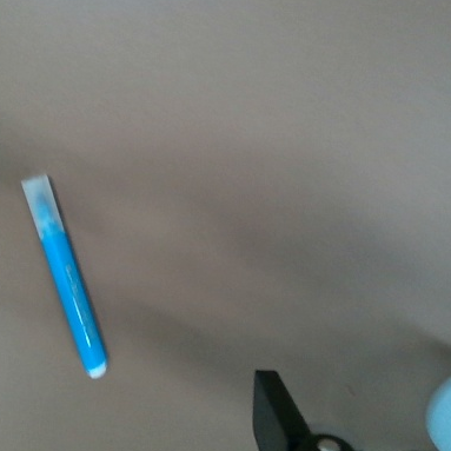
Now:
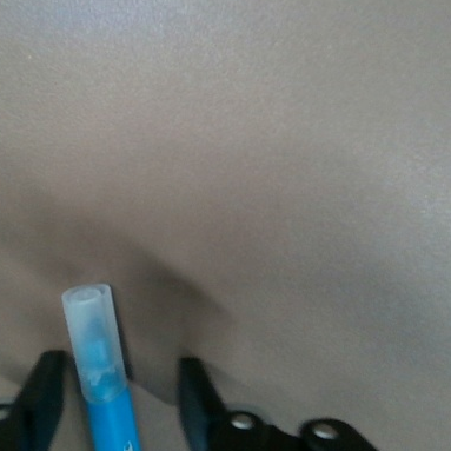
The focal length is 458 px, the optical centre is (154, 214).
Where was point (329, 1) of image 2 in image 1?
[135, 7]
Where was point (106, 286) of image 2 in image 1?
[45, 176]
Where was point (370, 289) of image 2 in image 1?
[187, 162]
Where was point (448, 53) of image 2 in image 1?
[201, 27]
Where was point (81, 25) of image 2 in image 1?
[12, 33]
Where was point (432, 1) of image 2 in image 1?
[187, 1]
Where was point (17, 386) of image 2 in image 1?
[5, 241]
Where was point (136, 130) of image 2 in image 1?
[48, 86]
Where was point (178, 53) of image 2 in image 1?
[63, 43]
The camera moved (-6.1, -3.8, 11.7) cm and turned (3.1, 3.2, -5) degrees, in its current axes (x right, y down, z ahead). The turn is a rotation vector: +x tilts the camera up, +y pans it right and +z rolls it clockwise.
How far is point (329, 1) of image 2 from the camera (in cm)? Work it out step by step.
Match in image 1: (135, 7)
Lens distortion: small
With the camera's turn undone = (135, 7) rotated by (-3.1, -3.2, 5) degrees = (127, 34)
Shift in x = 127 - 329 = -202 px
Pixels from centre = 127 - 154 = -27 px
Depth = (focal length · move right - pixels from centre · move ahead) / shift = (458 · (-6.1) - (-27) · 11.7) / (-202) = (-2793.8 - (-315.9)) / (-202) = -2477.9 / (-202) = 12.3 cm
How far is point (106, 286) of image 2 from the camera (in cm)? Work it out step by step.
Match in image 1: (45, 176)
Lens distortion: small
With the camera's turn undone = (45, 176) rotated by (-3.1, -3.2, 5) degrees = (21, 190)
Shift in y = 190 - 286 = -96 px
Pixels from centre = 190 - 214 = -24 px
Depth = (focal length · move down - pixels from centre · move ahead) / shift = (458 · (-3.8) - (-24) · 11.7) / (-96) = (-1740.4 - (-280.8)) / (-96) = -1459.6 / (-96) = 15.2 cm
